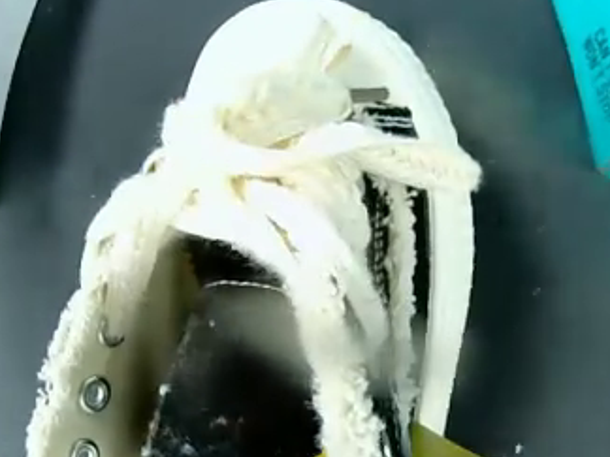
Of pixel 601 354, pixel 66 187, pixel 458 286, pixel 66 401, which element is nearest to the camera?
pixel 66 401

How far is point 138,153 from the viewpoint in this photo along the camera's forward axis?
8.07 inches

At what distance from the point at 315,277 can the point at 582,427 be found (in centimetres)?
17.5

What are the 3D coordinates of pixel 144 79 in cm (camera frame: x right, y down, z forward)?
(-9.9, -8.9, 21.2)

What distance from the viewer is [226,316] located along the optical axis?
10.3 cm

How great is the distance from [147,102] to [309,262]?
0.178 meters

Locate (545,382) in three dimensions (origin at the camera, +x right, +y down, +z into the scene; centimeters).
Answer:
(11.2, 7.2, 15.3)

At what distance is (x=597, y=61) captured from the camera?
0.471 ft

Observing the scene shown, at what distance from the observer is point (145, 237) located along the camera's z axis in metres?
0.091

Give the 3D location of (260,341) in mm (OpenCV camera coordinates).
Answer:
(-12, 28, 99)

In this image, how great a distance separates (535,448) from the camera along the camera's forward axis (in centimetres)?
14.9

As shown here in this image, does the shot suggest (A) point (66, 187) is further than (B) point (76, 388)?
Yes

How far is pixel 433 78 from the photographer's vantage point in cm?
18.1

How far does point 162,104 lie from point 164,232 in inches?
5.58

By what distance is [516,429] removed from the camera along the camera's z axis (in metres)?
0.152

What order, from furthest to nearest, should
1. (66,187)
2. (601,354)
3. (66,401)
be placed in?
(66,187) > (601,354) > (66,401)

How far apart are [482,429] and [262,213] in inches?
5.92

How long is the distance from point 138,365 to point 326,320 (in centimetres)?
5.8

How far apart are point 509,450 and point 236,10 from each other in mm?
280

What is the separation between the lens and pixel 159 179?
0.091 meters

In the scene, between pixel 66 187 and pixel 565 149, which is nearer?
pixel 565 149

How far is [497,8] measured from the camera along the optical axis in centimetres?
18.2
